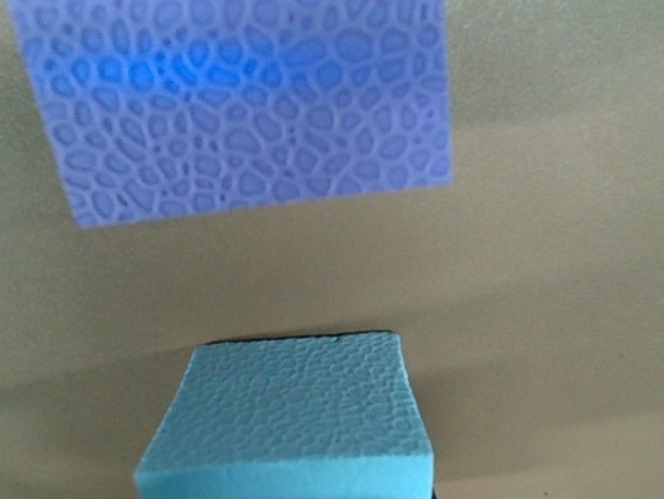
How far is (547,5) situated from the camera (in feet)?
0.451

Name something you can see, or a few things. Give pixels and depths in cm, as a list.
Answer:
- blue block [288,493]: 11.7 cm

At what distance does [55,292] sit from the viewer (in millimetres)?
162

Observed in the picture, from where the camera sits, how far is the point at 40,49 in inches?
3.31

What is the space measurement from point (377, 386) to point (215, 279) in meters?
0.055

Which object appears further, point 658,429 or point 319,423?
point 658,429

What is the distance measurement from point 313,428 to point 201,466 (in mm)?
25

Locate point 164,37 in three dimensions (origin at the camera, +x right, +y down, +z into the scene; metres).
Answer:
(-0.024, -0.031, 0.087)

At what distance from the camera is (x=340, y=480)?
116 mm

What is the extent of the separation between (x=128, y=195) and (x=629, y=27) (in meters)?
0.121

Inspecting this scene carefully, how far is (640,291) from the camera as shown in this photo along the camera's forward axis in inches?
6.47

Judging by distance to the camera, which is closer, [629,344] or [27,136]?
[27,136]

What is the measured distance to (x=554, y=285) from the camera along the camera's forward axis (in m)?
0.163

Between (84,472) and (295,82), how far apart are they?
158 millimetres

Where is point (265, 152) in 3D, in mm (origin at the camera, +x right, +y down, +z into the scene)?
(-11, -15, 94)

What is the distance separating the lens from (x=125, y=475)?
0.613 feet

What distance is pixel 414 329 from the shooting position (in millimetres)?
168
